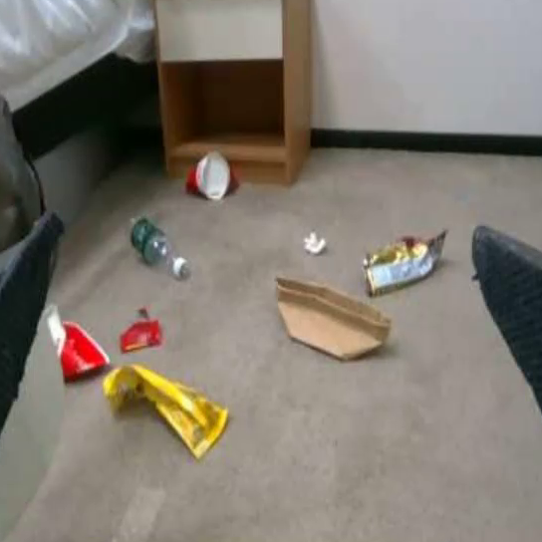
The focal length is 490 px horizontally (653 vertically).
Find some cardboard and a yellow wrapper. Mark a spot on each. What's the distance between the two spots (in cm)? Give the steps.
Cardboard: pixel (331, 319), depth ≈ 81.3 cm
Yellow wrapper: pixel (165, 405), depth ≈ 67.4 cm
Difference across the image ≈ 26.8 cm
Depth difference = 81.3 - 67.4 = 13.9 cm
Straight-line distance = sqrt(difference across the image^2 + depth difference^2) = sqrt(26.8^2 + 13.9^2) = 30.2 cm
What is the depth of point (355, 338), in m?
0.782
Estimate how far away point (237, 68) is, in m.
1.523
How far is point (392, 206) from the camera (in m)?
1.197
